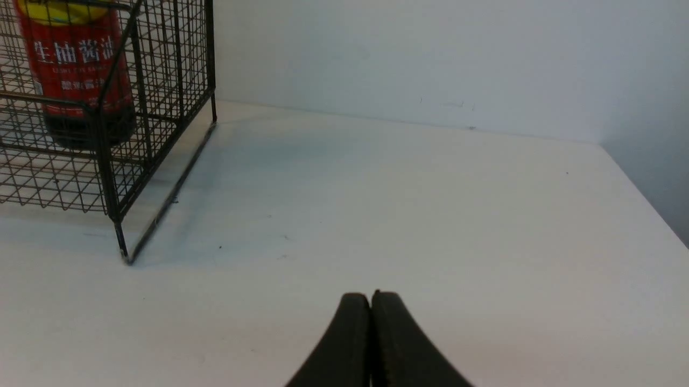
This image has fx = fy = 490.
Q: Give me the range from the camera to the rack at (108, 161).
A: The depth is 28.8 cm.
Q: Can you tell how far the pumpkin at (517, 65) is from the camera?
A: I can't spot any pumpkin.
